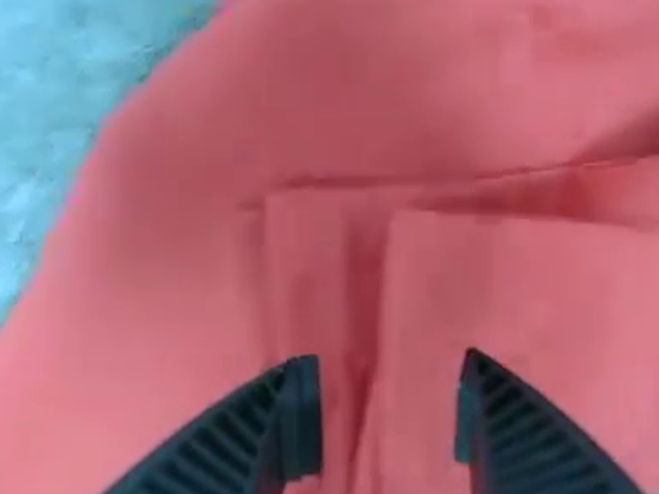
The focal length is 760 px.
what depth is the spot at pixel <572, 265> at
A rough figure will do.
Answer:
about 13 cm
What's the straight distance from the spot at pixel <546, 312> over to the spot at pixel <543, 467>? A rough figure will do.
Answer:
about 4 cm
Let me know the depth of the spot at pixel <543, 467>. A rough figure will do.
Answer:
about 10 cm
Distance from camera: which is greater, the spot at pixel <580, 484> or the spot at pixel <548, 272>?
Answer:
the spot at pixel <548, 272>
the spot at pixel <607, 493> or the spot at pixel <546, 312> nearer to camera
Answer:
the spot at pixel <607, 493>
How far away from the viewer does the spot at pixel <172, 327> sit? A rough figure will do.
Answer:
about 17 cm
